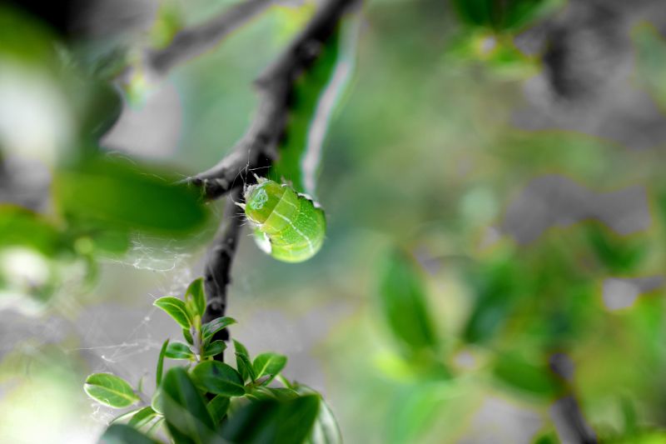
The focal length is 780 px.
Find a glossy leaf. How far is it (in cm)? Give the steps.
Pixel: (405, 302)
Edges: (391, 252), (419, 349)
Size in pixels = √((419 - 391)² + (349 - 252)²) = 101 px
Real size ≈ 2.6 cm
Depth = focal length × real size / size in pixels = 780 × 2.6 / 101 = 20.1 cm
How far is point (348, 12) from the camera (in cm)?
17.6
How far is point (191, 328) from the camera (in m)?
0.114
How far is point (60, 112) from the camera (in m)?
0.123
